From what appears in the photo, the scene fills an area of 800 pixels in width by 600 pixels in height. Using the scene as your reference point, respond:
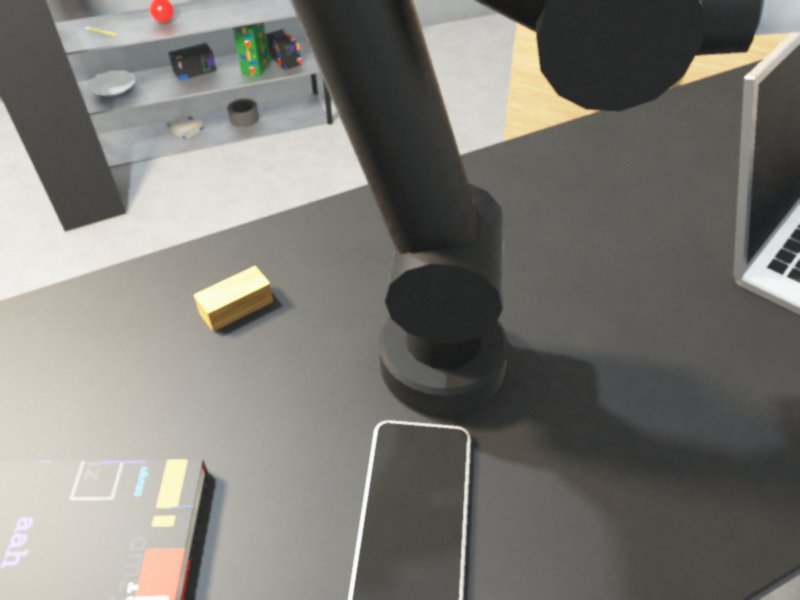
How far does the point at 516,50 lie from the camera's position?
1464mm

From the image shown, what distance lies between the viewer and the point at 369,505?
52.4 centimetres

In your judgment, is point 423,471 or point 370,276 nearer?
point 423,471

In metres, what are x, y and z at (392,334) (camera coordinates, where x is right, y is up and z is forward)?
(-0.006, -0.029, 0.599)

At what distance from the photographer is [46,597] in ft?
1.54

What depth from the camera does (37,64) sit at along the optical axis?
175.2 centimetres

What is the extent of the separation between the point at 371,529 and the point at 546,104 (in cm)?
120.5

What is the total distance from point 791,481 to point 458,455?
0.25 metres

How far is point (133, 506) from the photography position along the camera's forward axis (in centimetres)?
51.4

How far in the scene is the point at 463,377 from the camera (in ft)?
1.86

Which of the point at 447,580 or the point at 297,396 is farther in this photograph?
the point at 297,396

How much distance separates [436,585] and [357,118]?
30.9 centimetres

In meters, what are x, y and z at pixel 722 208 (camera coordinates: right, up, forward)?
(0.340, 0.097, 0.757)

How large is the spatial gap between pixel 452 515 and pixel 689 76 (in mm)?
1126

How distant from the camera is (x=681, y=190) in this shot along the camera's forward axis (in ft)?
2.55

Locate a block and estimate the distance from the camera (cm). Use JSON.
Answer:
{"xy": [234, 298], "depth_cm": 64.3}

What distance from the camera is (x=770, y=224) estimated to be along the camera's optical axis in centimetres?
68.8

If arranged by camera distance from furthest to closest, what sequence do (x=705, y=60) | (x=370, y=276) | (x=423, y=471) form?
(x=705, y=60), (x=370, y=276), (x=423, y=471)
